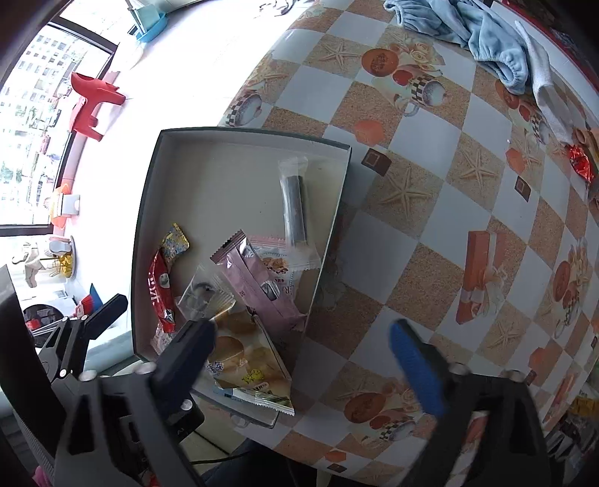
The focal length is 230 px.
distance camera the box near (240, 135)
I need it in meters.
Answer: Around 0.189 m.
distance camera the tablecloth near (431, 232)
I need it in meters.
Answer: Around 0.186 m.
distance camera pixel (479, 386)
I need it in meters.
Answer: Around 0.055 m.
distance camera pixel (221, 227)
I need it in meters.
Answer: Around 0.221 m.
